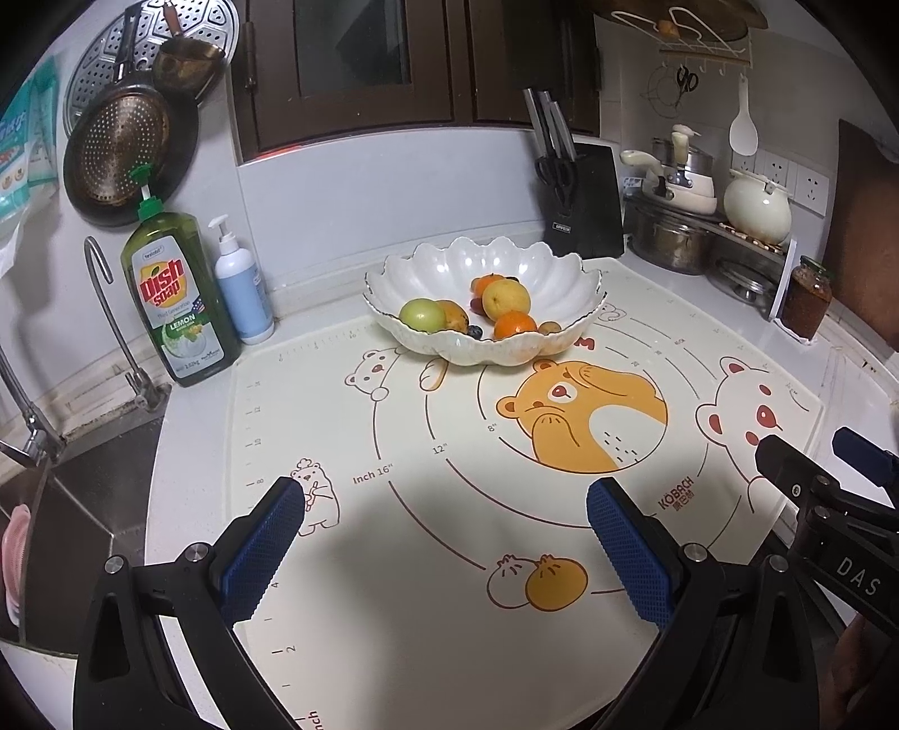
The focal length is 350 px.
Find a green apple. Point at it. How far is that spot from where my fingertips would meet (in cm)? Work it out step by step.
Where the fingertips would meet: pixel (444, 471), depth: about 13.1 cm
Green apple: pixel (421, 314), depth: about 32.4 cm
Ahead = object depth - fingertip depth = 32.4 - 13.1 = 19.3 cm
Right of the fingertips: about -2.3 cm
Down from the fingertips: about -9.9 cm
Distance = sqrt(ahead^2 + right^2 + down^2) = sqrt(19.3^2 + (-2.3)^2 + (-9.9)^2) = 21.8 cm
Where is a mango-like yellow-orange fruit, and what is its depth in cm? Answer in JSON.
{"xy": [454, 316], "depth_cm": 36.2}
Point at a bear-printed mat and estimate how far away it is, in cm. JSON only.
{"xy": [506, 505], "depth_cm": 23.7}
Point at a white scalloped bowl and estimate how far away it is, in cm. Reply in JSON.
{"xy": [440, 279], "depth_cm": 48.2}
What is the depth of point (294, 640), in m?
0.160
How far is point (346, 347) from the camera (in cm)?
41.3
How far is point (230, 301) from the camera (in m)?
0.388
